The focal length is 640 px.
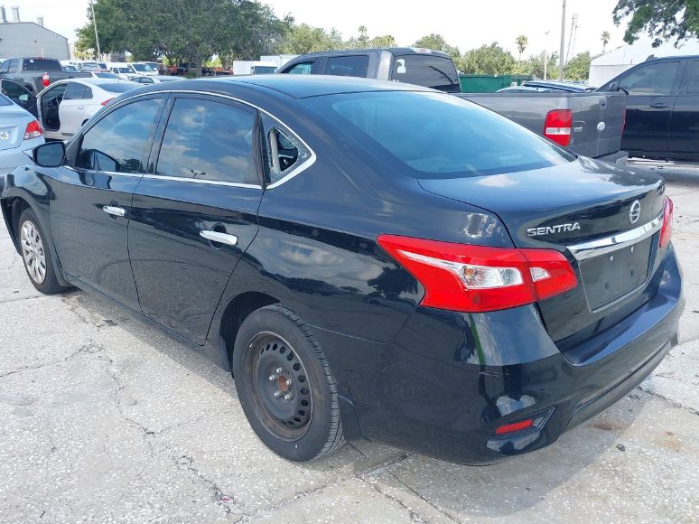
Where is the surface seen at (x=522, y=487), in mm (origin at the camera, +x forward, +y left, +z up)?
(2778, -746, -972)

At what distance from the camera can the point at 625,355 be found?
8.39 ft

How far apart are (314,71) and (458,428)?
26.1 feet

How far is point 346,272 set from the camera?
245cm

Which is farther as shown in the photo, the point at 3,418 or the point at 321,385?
the point at 3,418

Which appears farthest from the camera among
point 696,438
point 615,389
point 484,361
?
point 696,438

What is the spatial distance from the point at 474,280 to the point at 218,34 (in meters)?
55.4

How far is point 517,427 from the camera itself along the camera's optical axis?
227 centimetres

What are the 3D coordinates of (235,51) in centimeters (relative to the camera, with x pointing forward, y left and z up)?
(5663, 1002, 1848)

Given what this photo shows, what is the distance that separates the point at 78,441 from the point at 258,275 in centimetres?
128

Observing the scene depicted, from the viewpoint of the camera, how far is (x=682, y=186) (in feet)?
32.9

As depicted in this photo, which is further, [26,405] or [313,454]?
[26,405]

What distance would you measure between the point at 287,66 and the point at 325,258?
7.70 metres

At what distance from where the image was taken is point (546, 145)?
11.2 ft

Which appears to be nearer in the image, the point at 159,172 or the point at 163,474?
the point at 163,474

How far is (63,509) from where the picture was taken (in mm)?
2623

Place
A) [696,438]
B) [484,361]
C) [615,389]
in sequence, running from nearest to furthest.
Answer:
1. [484,361]
2. [615,389]
3. [696,438]

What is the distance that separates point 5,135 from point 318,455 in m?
7.94

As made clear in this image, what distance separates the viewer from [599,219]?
7.99 ft

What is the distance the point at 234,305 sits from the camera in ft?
10.00

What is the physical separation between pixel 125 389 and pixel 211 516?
1295 millimetres

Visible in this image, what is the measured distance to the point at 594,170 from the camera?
9.81ft

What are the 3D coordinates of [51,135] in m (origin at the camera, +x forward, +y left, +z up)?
(13.48, 6.25, 2.65)
